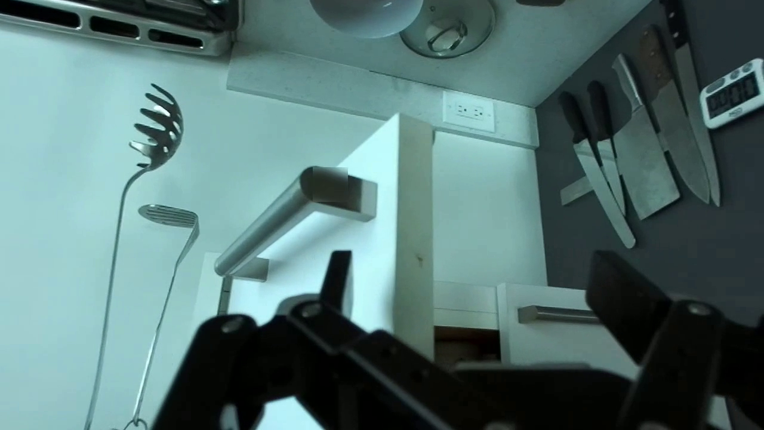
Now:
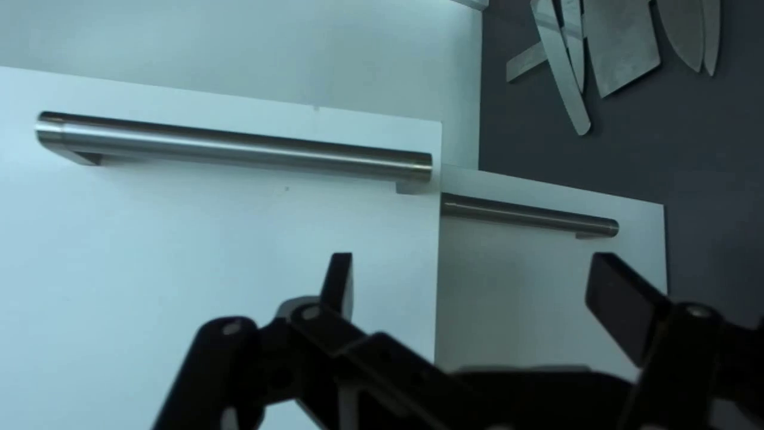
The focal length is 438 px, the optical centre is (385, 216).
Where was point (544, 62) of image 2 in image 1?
[591, 191]
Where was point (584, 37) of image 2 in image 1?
[619, 174]
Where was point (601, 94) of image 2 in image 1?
[640, 217]
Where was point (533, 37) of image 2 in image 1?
[580, 172]
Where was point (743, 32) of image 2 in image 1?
[735, 176]
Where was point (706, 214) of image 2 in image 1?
[737, 309]
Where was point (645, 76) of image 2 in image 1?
[671, 204]
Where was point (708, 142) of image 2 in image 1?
[727, 254]
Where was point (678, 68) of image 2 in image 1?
[695, 200]
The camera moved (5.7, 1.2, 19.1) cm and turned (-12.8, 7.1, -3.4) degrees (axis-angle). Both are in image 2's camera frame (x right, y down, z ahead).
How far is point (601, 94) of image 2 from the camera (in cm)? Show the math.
Match in image 1: (640, 217)
Lens distortion: small
Corrected for the turn = (640, 217) rotated by (12.8, -7.1, 3.4) degrees = (578, 134)
Parallax in y = 134 - 94 = 40 px
Pixels from centre = 134 - 216 = -82 px
Depth = (focal length × move down - pixels from centre × move ahead) / parallax = (438 × 1.2 - (-82) × 19.1) / 40 = (525.6 - (-1566.2)) / 40 = 2091.8 / 40 = 52.3 cm
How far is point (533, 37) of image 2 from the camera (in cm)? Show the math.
Match in image 1: (580, 172)
Lens distortion: small
Corrected for the turn = (580, 172) rotated by (12.8, -7.1, 3.4) degrees = (530, 84)
Parallax in y = 84 - 37 = 47 px
Pixels from centre = 84 - 216 = -132 px
Depth = (focal length × move down - pixels from centre × move ahead) / parallax = (438 × 1.2 - (-132) × 19.1) / 47 = (525.6 - (-2521.2)) / 47 = 3046.8 / 47 = 64.8 cm
